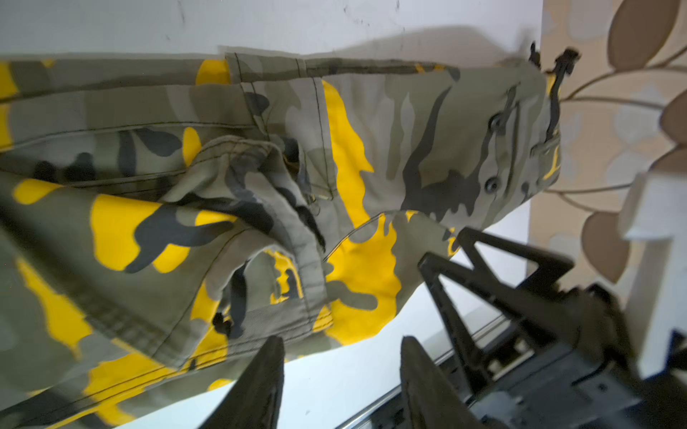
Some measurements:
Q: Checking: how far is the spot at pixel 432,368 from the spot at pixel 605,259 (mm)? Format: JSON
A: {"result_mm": 516}
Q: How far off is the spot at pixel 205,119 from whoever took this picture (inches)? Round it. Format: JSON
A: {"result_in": 6}
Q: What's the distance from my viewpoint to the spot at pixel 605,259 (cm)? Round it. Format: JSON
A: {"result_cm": 39}
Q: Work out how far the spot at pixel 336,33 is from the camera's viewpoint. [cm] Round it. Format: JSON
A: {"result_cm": 21}
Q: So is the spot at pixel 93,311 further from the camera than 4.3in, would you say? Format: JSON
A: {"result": true}
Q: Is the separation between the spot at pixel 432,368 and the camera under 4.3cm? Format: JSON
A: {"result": false}
